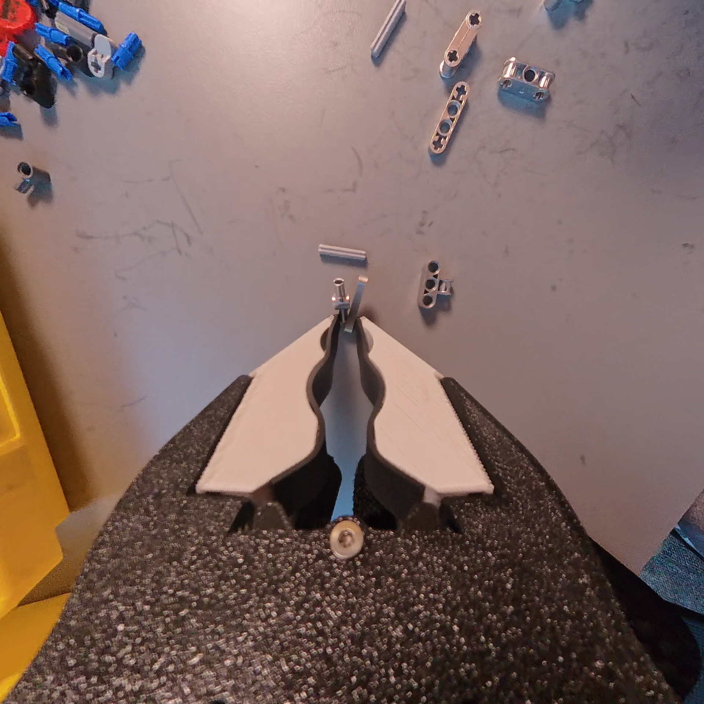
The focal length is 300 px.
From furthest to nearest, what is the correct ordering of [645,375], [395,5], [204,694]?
1. [645,375]
2. [395,5]
3. [204,694]

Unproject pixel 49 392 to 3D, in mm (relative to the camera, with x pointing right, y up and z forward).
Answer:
(-164, -22, 160)

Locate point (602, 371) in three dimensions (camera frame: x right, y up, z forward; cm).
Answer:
(13.5, -1.1, 15.9)

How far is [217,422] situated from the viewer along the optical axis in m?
0.080

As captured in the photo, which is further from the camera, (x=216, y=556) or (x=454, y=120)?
(x=454, y=120)

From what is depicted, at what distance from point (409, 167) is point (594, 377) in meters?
0.147

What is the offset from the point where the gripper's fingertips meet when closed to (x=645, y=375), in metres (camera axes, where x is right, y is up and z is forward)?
(0.158, -0.027, 0.007)

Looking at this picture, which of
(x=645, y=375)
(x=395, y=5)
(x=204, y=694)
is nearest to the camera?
(x=204, y=694)

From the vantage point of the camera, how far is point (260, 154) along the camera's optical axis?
0.467ft

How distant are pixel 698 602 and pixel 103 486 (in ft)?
5.433

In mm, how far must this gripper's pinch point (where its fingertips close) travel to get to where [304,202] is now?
64

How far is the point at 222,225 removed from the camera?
0.485 feet

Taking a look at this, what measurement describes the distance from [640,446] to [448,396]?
158 mm

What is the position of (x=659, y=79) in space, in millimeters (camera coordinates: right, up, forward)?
(142, 126, 137)

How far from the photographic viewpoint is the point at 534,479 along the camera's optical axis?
0.218 feet

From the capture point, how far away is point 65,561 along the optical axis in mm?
177

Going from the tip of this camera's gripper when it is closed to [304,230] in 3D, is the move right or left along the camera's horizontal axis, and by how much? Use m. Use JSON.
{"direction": "left", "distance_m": 0.024}

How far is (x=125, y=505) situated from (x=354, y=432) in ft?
0.380

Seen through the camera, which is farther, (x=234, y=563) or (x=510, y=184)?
(x=510, y=184)

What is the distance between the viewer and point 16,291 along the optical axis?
0.498 ft

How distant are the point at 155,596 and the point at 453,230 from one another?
16.4 centimetres

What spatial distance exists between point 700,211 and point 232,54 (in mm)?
237

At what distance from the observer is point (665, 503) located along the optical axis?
0.560 ft

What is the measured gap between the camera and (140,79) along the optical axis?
137 mm

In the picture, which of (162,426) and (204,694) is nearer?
(204,694)

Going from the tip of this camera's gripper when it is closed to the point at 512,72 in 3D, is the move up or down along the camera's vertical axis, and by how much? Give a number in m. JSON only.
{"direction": "up", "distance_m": 0.109}

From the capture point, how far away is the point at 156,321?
0.509 ft
